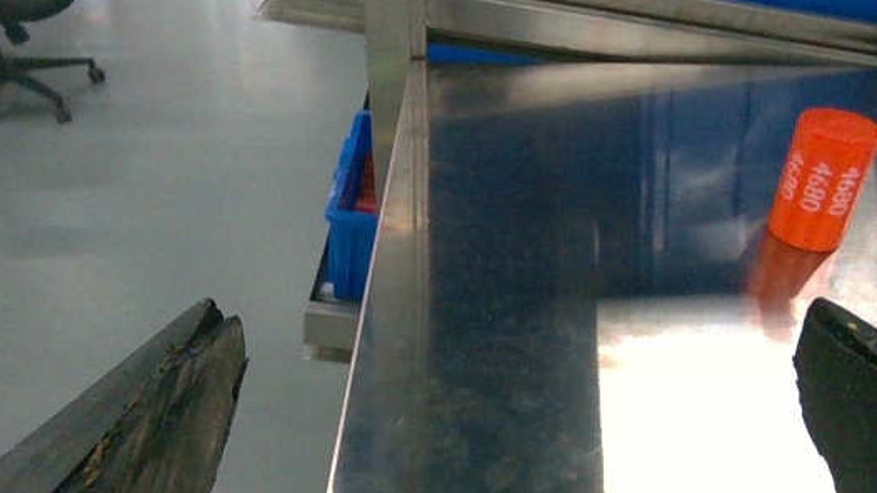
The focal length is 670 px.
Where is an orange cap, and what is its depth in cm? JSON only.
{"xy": [834, 140], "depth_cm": 40.0}
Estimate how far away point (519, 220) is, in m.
0.47
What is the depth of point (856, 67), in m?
0.74
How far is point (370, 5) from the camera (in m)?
0.70
